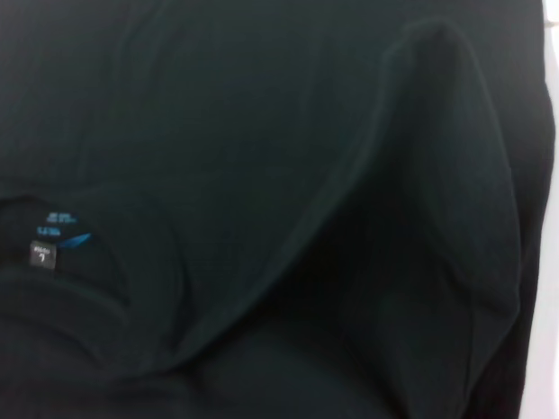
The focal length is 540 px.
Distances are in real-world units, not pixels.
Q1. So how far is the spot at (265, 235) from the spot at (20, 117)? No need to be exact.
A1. The distance is about 9 inches.

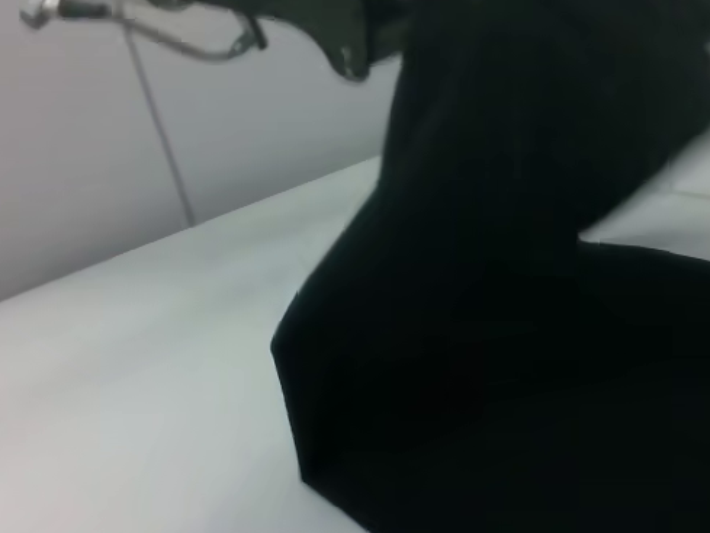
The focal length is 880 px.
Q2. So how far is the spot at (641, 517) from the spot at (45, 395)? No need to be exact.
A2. The distance is about 15 inches.

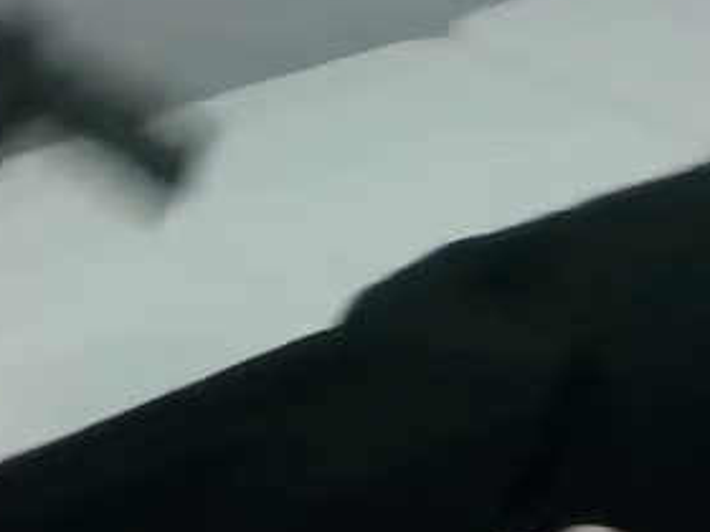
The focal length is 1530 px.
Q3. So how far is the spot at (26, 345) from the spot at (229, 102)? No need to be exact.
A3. The distance is about 10 inches.

